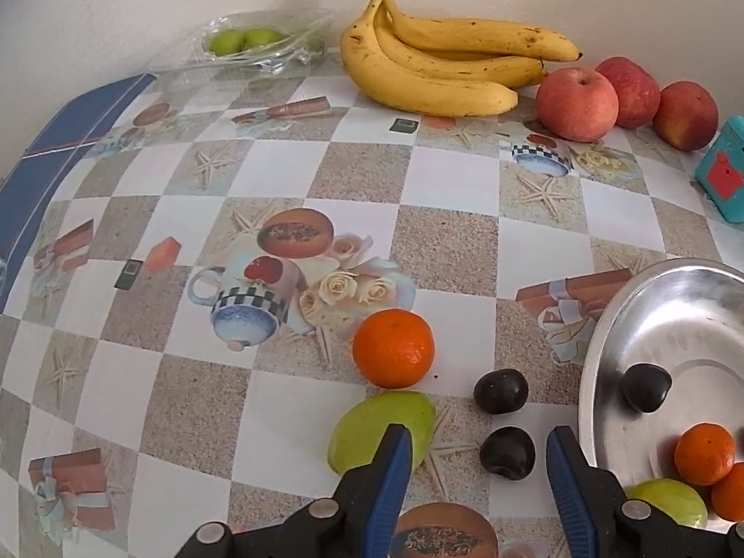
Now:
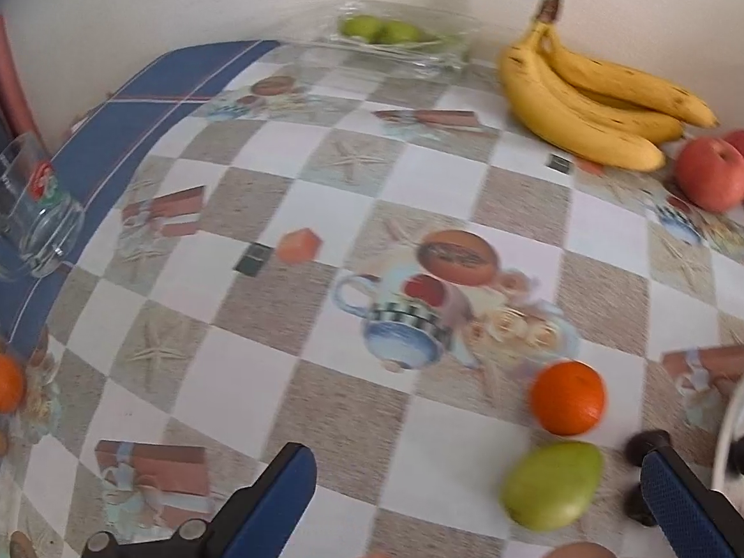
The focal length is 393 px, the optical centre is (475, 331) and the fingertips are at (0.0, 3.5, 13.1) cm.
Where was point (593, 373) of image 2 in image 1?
[416, 319]
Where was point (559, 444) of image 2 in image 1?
[380, 396]
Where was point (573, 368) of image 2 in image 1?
[389, 316]
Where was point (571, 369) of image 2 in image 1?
[386, 317]
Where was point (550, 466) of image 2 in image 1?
[362, 418]
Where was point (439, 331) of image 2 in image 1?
[275, 305]
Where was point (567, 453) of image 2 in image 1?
[382, 404]
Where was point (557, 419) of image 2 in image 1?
[374, 370]
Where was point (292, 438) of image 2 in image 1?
[159, 427]
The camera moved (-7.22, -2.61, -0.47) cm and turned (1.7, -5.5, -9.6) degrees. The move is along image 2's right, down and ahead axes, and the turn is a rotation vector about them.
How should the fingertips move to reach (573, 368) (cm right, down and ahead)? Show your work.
Same point in image 1: (389, 316)
Lens distortion: small
With the camera's turn undone = (389, 316) rotated by (-1.7, 5.5, 9.6) degrees = (430, 317)
Disparity in x = 430 - 573 = -143 px
Pixels from centre = 430 - 475 = -45 px
Depth = (focal length · move right - pixels from centre · move ahead) / disparity = (393 · (-7.22) - (-45) · (-0.47)) / (-143) = (-2837.46 - 21.15) / (-143) = -2858.61 / (-143) = 20.0 cm
Right of the camera ≈ 5.1 cm
Down from the camera ≈ 2.0 cm
Offset = (right, down, depth) - fingertips = (5.1, 2.0, 20.0) - (0.0, 3.5, 13.1) = (5.1, -1.5, 6.9) cm
Between the fingers? no
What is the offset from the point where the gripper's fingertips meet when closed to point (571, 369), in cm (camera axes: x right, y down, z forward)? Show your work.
Same point in image 1: (386, 317)
Lens distortion: small
With the camera's turn undone = (386, 317) rotated by (-1.7, 5.5, 9.6) degrees = (427, 317)
Disparity in x = 427 - 571 = -144 px
Pixels from centre = 427 - 475 = -48 px
Depth = (focal length · move right - pixels from centre · move ahead) / disparity = (393 · (-7.22) - (-48) · (-0.47)) / (-144) = (-2837.46 - 22.56) / (-144) = -2860.02 / (-144) = 19.9 cm
Right of the camera ≈ 5.0 cm
Down from the camera ≈ 2.0 cm
Offset = (right, down, depth) - fingertips = (5.0, 2.0, 19.9) - (0.0, 3.5, 13.1) = (5.0, -1.5, 6.8) cm
Between the fingers? no
